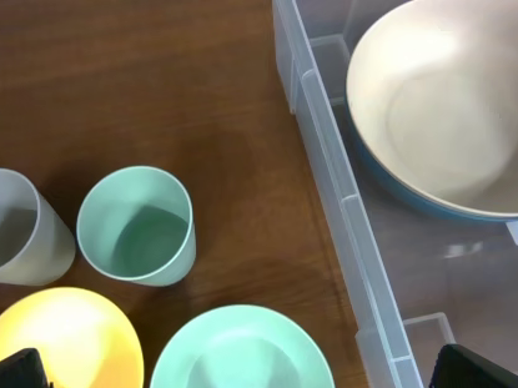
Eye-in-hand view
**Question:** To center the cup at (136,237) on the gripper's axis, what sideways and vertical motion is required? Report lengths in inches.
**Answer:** Left: 4 in, down: 3 in

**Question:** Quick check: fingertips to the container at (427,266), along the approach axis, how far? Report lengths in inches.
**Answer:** 8 in

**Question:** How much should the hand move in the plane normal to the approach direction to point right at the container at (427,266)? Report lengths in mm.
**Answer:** Right: 149 mm, down: 102 mm

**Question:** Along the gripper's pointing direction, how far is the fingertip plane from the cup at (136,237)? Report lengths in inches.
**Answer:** 9 in

